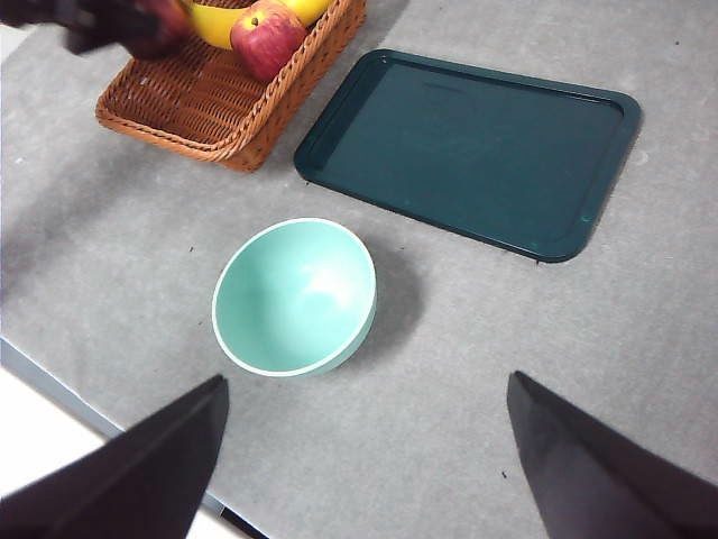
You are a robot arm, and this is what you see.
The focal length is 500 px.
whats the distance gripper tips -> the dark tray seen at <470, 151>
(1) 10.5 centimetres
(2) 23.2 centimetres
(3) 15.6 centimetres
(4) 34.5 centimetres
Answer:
(4) 34.5 centimetres
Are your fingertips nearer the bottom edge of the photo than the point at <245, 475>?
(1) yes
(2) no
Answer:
(2) no
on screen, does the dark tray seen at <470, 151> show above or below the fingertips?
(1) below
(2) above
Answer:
(2) above
